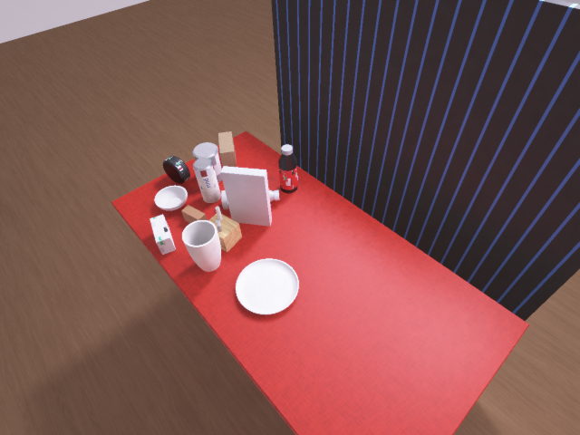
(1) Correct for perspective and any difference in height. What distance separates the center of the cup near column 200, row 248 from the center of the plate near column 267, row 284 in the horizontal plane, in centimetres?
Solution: 16.8 cm
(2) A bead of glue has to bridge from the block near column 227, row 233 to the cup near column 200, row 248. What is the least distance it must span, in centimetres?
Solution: 1.2 cm
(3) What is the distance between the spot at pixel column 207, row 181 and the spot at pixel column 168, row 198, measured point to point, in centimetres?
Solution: 16.3 cm
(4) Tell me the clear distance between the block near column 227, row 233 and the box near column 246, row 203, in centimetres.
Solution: 2.6 cm
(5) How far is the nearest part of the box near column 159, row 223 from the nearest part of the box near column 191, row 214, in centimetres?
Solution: 4.7 cm
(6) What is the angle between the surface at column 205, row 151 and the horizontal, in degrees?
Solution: 1 deg
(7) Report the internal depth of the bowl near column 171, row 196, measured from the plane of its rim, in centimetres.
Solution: 2.8 cm
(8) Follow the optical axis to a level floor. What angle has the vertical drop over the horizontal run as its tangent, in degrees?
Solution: 49 deg
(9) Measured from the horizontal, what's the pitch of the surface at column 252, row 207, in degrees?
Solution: 90 deg
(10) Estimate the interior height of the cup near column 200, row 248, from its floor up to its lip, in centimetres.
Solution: 11.3 cm
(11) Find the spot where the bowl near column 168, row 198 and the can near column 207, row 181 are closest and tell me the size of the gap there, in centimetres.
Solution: 4.0 cm
